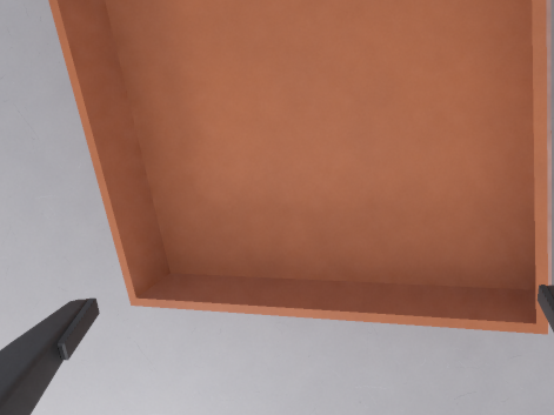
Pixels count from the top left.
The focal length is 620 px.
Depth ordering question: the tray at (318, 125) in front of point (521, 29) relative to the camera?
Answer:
No.
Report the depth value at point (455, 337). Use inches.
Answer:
14.7 inches.
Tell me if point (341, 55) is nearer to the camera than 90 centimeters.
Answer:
Yes.
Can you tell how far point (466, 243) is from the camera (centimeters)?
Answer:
34.6 centimeters.
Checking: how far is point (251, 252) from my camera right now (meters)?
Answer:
0.416 meters.
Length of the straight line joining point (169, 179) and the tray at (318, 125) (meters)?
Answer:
0.116 meters.
